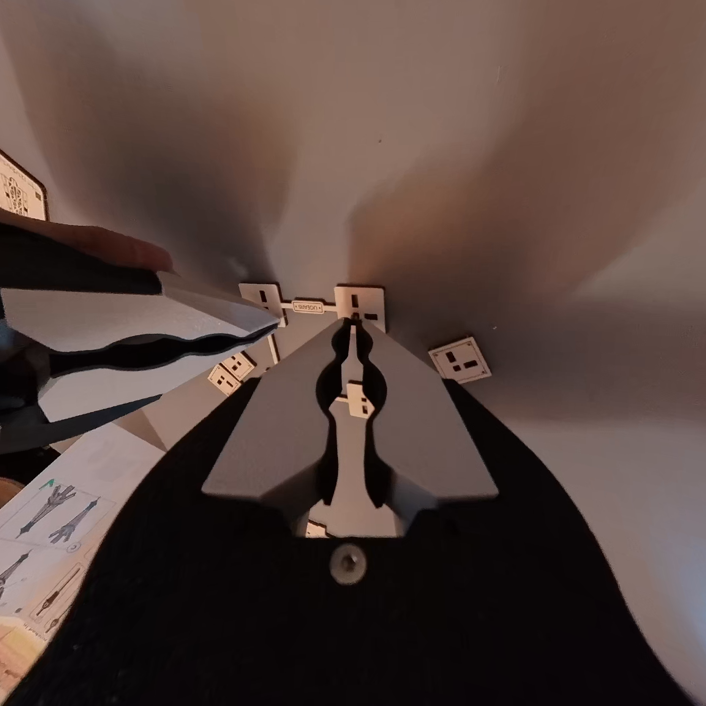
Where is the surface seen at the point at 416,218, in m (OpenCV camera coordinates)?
(0.026, -0.055, 0.125)

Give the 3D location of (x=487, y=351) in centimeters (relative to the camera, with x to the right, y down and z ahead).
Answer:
(6.3, -0.1, 14.3)

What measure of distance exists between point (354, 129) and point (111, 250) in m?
0.106

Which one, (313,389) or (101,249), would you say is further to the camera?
(101,249)

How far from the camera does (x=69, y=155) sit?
0.171 meters

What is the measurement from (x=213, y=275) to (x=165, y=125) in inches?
2.79

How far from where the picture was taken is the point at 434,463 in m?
0.071

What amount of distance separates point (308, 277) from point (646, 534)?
0.731 feet

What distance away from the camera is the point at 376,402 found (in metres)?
0.103

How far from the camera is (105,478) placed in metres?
0.284

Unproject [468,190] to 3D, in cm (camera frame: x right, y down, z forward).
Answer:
(4.3, -6.0, 11.4)

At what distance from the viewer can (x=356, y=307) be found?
0.153 m

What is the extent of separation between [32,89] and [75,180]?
4.1 cm

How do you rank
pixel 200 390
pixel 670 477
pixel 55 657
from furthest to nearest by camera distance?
pixel 200 390
pixel 670 477
pixel 55 657

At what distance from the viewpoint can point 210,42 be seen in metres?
0.119

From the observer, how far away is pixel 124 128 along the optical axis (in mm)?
151

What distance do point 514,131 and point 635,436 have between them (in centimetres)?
13.8

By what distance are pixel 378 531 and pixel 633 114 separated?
0.283 meters

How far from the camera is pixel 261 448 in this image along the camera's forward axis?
7.4 cm

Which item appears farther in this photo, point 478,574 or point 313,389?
point 313,389

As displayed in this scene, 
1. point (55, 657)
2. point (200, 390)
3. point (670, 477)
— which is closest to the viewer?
point (55, 657)

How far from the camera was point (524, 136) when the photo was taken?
101 mm
